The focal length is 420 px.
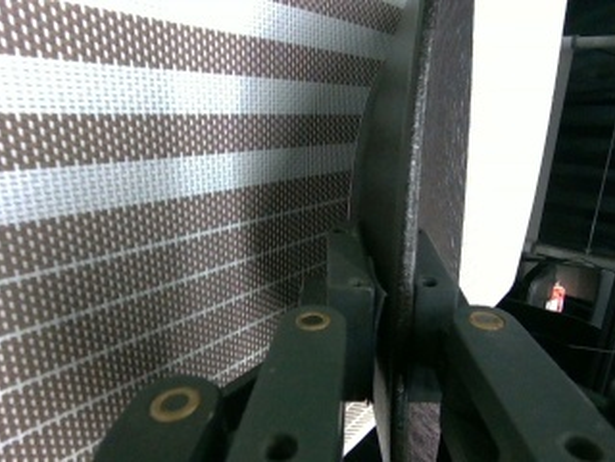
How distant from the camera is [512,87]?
0.979ft

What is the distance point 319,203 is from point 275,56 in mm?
56

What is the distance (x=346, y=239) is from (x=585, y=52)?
5.322 feet

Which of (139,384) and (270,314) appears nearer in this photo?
(139,384)

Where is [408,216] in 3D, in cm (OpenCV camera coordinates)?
(1.9, -0.3, 7.8)

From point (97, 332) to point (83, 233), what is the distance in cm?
2.6

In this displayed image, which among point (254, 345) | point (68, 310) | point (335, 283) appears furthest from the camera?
point (254, 345)

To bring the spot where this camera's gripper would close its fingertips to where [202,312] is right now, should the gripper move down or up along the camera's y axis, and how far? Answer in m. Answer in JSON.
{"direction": "down", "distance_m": 0.019}

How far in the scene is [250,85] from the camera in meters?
0.129

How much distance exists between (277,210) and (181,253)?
38 millimetres

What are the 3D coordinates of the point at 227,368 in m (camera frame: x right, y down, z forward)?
(-0.027, 0.048, 0.147)

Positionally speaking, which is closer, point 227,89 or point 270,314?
point 227,89

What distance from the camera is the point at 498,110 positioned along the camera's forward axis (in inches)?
11.39

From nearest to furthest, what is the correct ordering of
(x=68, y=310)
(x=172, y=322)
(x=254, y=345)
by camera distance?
(x=68, y=310) < (x=172, y=322) < (x=254, y=345)

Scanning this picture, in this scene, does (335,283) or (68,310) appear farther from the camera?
(68,310)

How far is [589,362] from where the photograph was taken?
104.6 centimetres

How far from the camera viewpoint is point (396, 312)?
78 mm

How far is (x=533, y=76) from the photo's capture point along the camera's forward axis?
0.328 metres

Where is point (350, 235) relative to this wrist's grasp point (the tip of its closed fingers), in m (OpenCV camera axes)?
(-0.005, -0.005, 0.000)

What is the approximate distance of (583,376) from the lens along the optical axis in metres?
1.066

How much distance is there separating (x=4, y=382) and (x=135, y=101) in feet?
0.230

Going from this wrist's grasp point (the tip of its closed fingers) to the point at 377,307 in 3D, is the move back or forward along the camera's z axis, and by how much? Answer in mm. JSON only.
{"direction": "back", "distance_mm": 28}

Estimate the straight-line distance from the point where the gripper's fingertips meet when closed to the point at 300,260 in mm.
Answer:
56

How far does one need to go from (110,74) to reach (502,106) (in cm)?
27.5

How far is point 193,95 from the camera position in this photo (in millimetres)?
116

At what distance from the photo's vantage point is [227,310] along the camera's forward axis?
5.58 inches

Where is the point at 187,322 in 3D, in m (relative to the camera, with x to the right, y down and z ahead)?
(-0.036, 0.028, 0.131)
